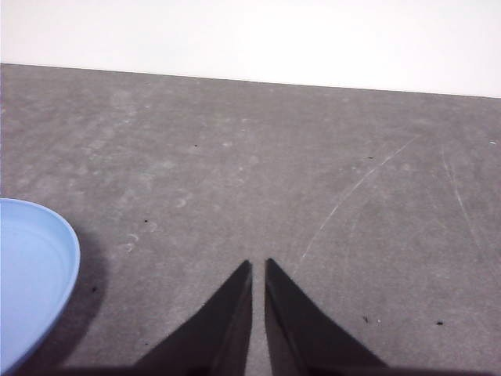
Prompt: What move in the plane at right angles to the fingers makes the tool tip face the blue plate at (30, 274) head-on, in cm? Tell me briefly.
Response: That's 16.9 cm left and 8.4 cm down.

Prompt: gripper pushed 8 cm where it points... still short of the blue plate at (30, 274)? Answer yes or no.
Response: Yes

